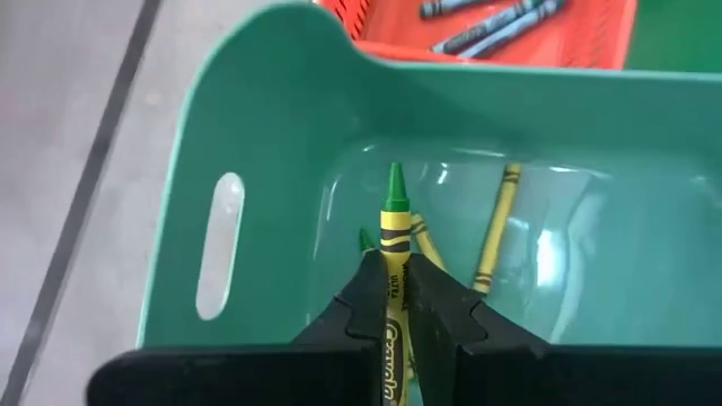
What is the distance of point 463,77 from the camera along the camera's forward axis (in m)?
0.16

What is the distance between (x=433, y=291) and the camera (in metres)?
0.08

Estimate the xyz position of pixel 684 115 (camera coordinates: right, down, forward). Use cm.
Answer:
(14.5, -4.1, 16.4)

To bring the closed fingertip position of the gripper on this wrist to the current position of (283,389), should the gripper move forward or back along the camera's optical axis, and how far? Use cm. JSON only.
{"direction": "back", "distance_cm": 7.4}

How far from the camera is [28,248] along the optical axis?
4.241ft

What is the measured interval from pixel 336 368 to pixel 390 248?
0.07m

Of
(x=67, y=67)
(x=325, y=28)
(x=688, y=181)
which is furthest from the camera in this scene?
(x=67, y=67)

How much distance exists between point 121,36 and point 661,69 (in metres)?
1.64

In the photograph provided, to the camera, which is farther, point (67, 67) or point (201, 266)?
point (67, 67)

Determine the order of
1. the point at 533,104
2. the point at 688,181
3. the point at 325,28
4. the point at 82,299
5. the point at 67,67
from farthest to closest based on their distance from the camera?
the point at 67,67 → the point at 82,299 → the point at 688,181 → the point at 533,104 → the point at 325,28

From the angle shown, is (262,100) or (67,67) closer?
(262,100)

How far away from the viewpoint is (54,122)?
1335 mm

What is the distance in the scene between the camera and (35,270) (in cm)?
127.8

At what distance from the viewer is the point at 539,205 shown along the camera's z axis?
0.21 m

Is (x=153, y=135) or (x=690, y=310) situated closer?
(x=690, y=310)

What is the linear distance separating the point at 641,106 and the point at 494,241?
94 millimetres

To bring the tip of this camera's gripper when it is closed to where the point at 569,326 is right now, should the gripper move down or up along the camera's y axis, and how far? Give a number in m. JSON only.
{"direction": "down", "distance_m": 0.048}

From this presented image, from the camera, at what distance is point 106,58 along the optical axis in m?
1.33

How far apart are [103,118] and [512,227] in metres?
1.53

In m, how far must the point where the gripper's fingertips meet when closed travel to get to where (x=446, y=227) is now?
0.12

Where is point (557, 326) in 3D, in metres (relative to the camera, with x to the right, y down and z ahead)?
(0.109, 0.067, 0.204)

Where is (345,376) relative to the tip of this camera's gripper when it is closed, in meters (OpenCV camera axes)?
(-0.012, -0.003, -0.074)

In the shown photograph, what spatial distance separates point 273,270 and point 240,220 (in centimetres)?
3.9

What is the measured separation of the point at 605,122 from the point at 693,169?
69 millimetres

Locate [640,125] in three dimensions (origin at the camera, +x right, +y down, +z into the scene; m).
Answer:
(0.136, -0.040, 0.178)

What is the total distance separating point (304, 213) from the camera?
213 millimetres

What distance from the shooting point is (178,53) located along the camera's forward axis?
4.177ft
